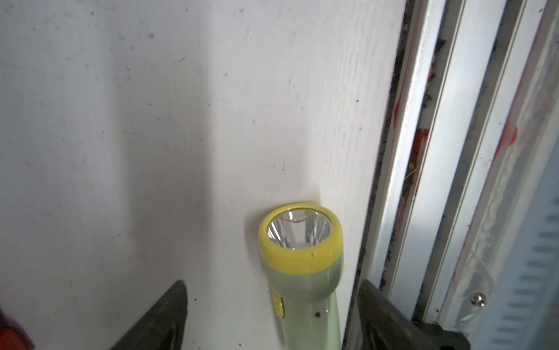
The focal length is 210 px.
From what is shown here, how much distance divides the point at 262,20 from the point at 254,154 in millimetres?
67

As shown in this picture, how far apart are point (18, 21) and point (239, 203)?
153 mm

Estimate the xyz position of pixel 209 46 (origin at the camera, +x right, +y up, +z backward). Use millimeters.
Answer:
(-38, 65, -113)

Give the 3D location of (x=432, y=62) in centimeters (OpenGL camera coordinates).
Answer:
(8.4, 5.8, -12.0)

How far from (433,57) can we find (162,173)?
0.171m

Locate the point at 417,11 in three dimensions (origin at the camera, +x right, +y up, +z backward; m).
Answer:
(0.071, 0.079, -0.112)

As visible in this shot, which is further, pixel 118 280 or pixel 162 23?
pixel 118 280

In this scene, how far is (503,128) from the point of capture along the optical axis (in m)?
0.129

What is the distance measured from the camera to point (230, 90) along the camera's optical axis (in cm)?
12.1

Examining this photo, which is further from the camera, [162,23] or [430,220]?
[430,220]

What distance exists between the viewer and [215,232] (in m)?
0.148

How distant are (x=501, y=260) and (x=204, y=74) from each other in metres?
0.222

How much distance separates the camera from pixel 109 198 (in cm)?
13.9

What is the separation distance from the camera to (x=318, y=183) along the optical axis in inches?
5.47

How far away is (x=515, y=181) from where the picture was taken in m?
0.136

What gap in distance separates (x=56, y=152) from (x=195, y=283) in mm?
123

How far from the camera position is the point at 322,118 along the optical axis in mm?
127

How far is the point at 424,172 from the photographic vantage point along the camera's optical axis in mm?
138

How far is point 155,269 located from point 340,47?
18.4 cm

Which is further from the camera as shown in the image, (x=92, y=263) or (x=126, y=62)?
(x=92, y=263)

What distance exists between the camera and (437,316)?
17.2 centimetres
